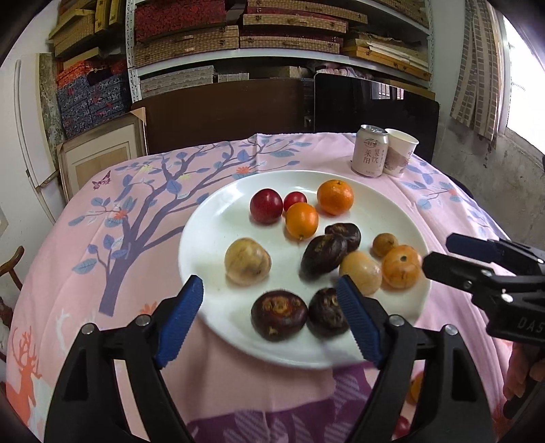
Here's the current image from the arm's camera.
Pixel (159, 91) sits 812 mm from the camera.
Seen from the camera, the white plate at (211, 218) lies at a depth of 231 mm.
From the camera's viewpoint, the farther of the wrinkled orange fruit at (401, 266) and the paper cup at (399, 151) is the paper cup.
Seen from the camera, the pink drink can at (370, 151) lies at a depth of 327 mm.
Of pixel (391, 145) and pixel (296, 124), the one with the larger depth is pixel (296, 124).
